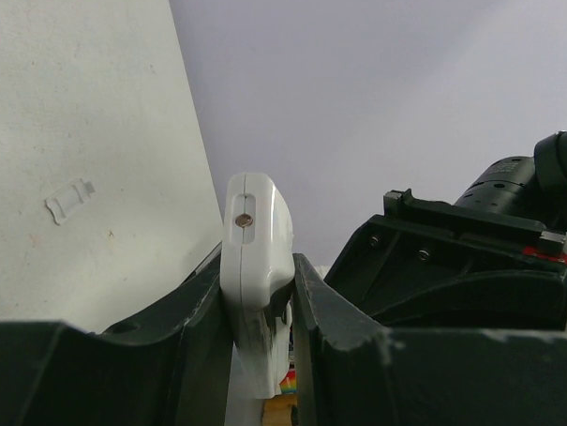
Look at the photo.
<question>Relative to the camera, is the spot at pixel (31, 6) farther off than the spot at pixel (542, 156)? True or false?</question>
<answer>true</answer>
<question>How far is the spot at pixel (112, 159) from me, looking through this camera?</question>
<answer>0.403 metres</answer>
<question>Report the point-to-point distance between the spot at pixel (241, 86) and the spot at pixel (542, 156).</question>
<answer>0.645 metres</answer>
<question>The spot at pixel (98, 24) — depth?</question>
<answer>0.429 metres</answer>
<question>how far away is the spot at pixel (442, 283) from the camera in this shot</question>
<answer>0.172 metres</answer>
<question>What depth would a depth sensor at the camera report for the spot at pixel (466, 41)?</question>
<answer>0.731 metres</answer>
<question>What depth would a depth sensor at the camera report for the spot at pixel (241, 86)?</question>
<answer>0.773 metres</answer>
